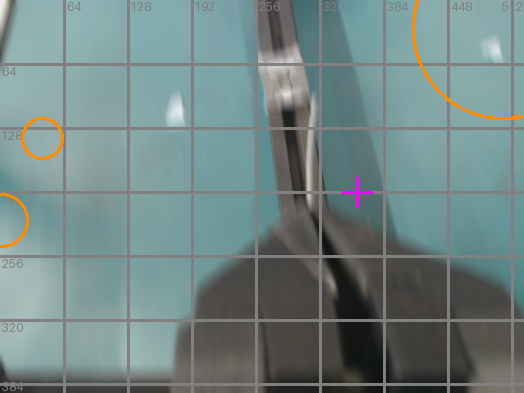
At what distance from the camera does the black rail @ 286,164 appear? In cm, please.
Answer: Approx. 22.9cm
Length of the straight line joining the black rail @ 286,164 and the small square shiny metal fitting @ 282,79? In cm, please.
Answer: Approx. 3.9cm
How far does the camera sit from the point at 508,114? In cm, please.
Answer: Approx. 26.1cm
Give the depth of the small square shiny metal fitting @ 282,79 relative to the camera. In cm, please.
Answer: Approx. 23.7cm
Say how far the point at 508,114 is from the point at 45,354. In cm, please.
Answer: Approx. 25.1cm
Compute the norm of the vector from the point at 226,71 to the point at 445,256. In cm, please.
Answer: Approx. 16.9cm
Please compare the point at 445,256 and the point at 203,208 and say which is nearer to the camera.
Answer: The point at 445,256
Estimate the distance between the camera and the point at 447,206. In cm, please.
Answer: Approx. 24.4cm
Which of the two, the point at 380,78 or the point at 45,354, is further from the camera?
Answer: The point at 380,78
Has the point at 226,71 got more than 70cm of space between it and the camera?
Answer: No
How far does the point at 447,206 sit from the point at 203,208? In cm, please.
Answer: Approx. 11.9cm
